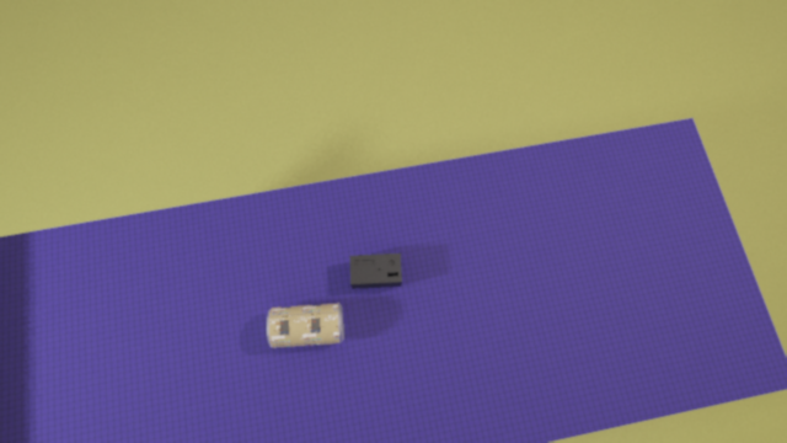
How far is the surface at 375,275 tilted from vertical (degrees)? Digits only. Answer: 89
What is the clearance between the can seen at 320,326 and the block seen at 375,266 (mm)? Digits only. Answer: 36
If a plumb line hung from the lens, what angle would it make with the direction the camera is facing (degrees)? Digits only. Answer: 16
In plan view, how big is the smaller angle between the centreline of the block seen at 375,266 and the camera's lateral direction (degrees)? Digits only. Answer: 3
